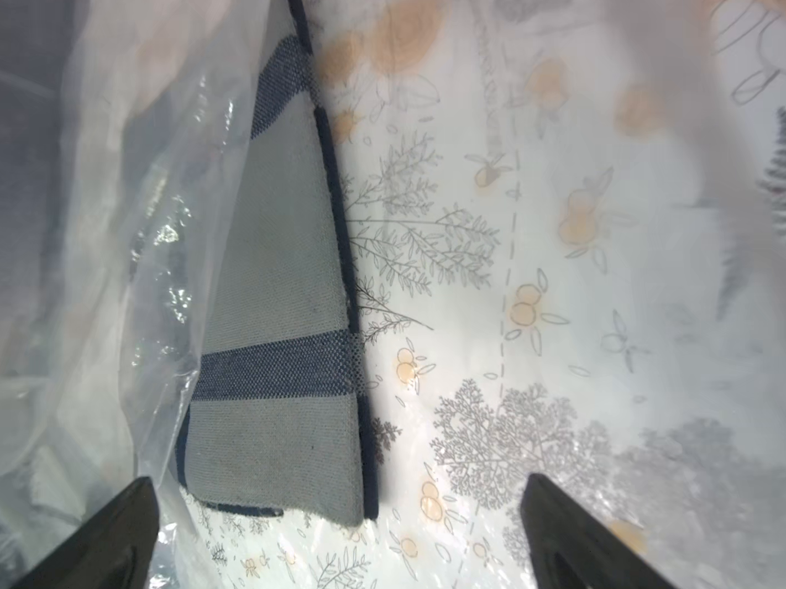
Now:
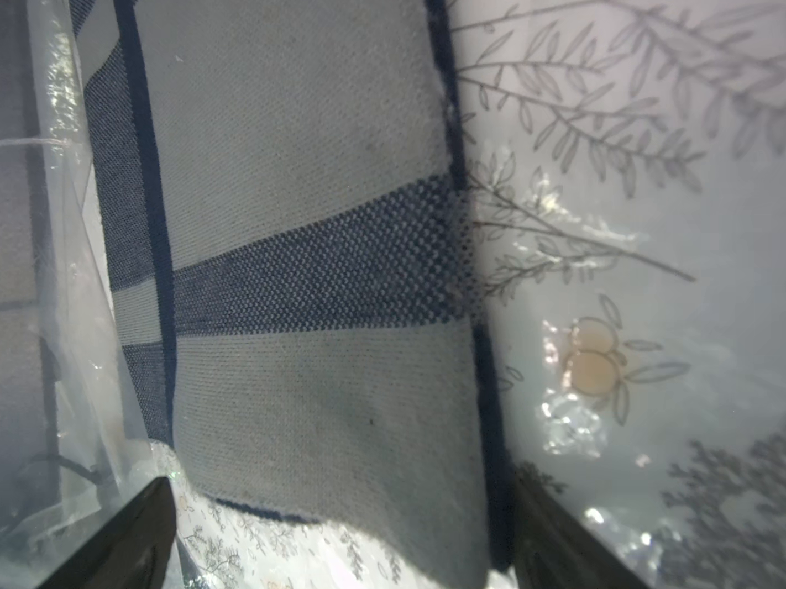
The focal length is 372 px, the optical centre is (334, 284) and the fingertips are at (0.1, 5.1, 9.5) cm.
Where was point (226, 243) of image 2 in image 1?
[232, 344]
